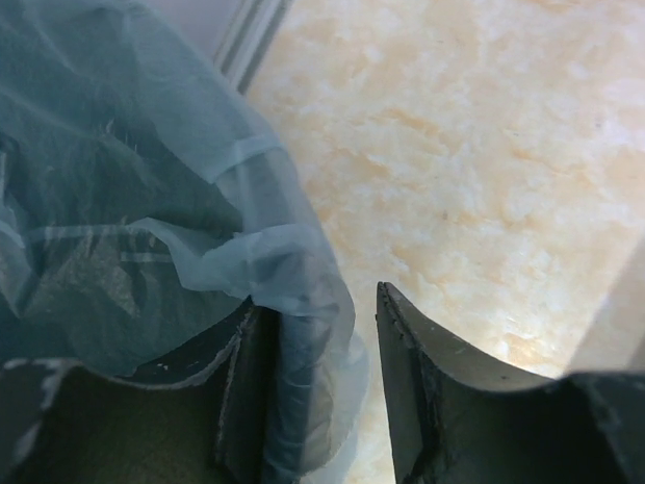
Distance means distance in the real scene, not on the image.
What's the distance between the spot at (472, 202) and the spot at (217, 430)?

Best guess: 32.6 cm.

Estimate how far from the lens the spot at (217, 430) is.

Maybe 7.1 cm.

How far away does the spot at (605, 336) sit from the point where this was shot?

Somewhere near 34.0 cm.

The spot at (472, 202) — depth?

35.3 cm from the camera.

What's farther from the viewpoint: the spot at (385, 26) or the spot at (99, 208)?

That's the spot at (385, 26).

